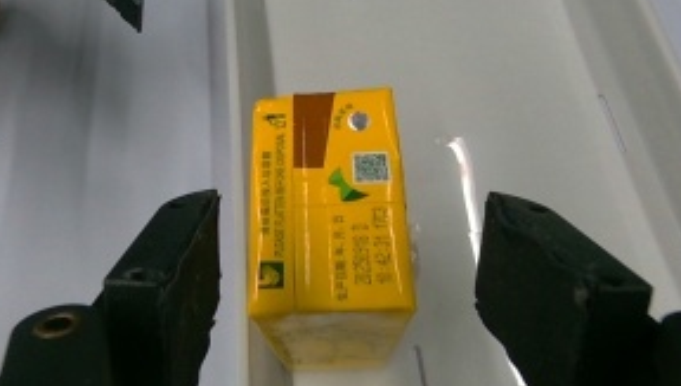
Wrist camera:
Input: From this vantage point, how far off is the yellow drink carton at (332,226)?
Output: 13.1 cm
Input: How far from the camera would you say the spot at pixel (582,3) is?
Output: 30.3 cm
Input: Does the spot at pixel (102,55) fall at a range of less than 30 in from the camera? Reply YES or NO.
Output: YES
